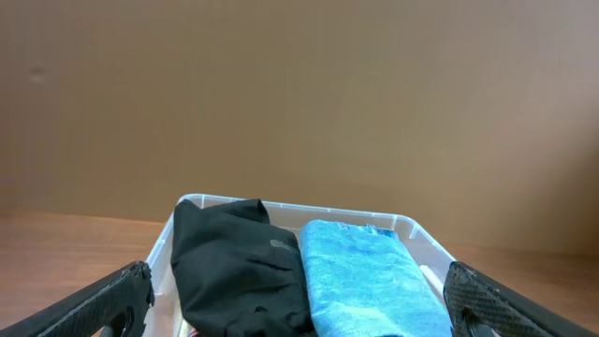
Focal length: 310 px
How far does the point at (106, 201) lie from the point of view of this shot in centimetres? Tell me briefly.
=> The depth is 59.6 cm.
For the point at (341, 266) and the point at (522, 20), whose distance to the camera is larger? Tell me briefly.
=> Looks like the point at (522, 20).
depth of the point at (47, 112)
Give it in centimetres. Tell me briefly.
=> 52.6 cm or so.
